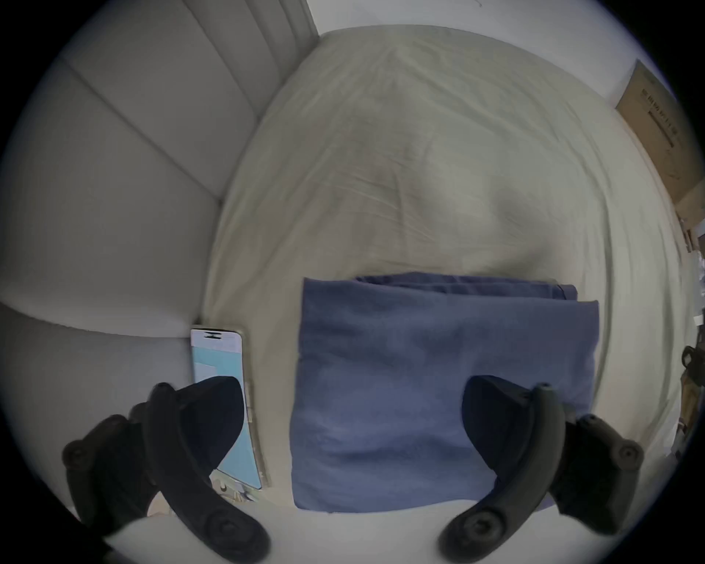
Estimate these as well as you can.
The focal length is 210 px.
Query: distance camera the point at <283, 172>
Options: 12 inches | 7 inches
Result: 7 inches
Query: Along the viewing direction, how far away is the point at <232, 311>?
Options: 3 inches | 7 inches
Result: 7 inches
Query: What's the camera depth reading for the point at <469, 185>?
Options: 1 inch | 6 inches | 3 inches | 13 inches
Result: 6 inches
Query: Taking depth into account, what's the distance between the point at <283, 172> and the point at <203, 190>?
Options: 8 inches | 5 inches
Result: 5 inches
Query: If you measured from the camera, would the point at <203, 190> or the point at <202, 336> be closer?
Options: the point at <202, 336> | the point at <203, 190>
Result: the point at <202, 336>
